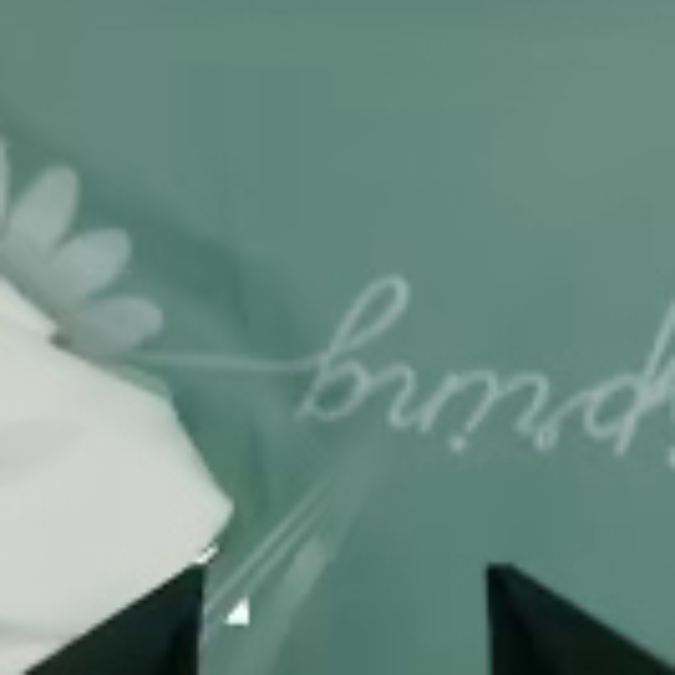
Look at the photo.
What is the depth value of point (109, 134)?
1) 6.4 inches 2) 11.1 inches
2)
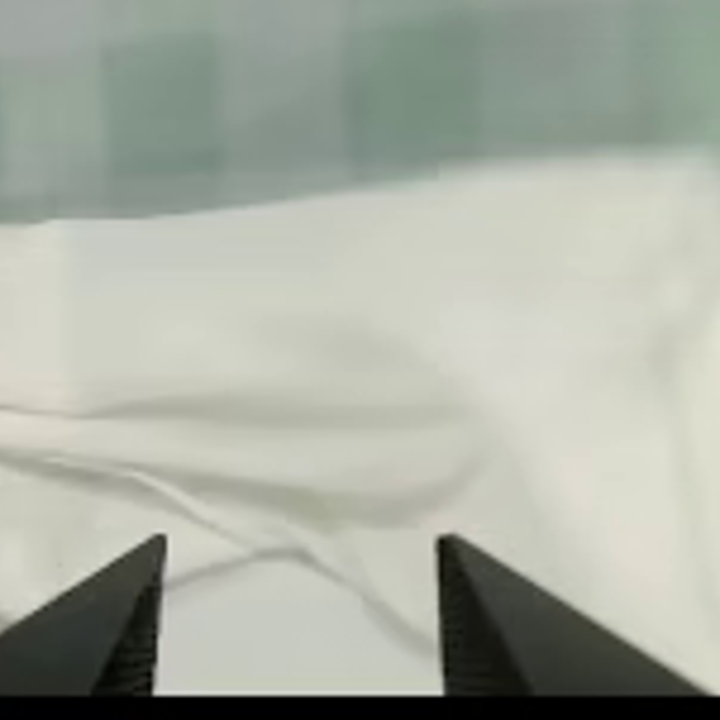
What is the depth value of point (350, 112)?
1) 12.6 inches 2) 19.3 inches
1)
